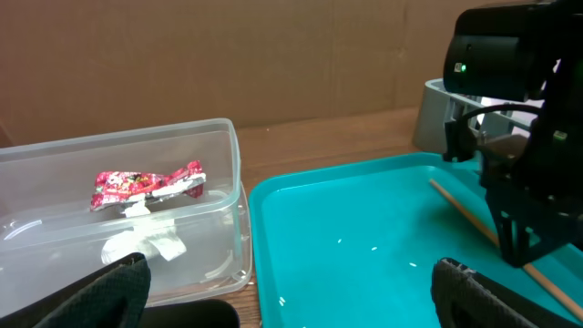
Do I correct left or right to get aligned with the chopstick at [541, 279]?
Hmm, right.
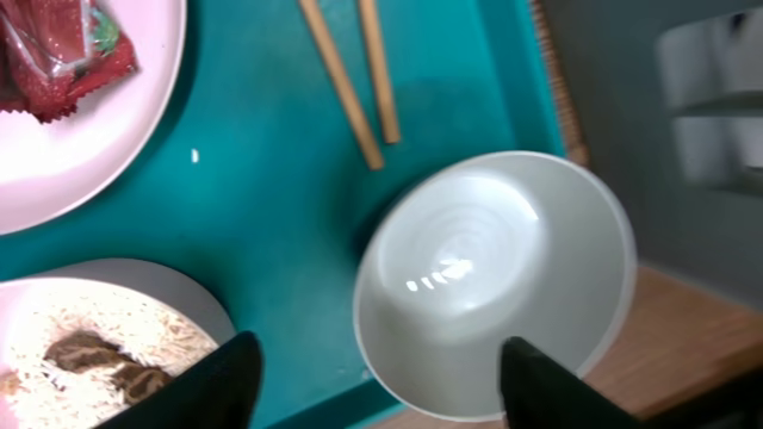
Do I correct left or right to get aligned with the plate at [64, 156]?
Hmm, left.
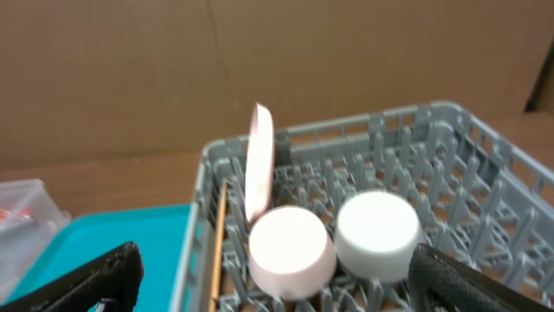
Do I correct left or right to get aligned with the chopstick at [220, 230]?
Hmm, left.
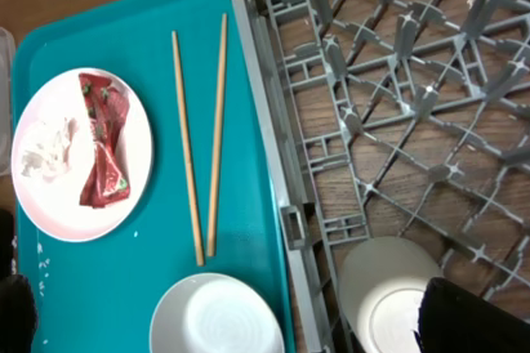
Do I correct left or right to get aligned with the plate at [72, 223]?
Hmm, left.
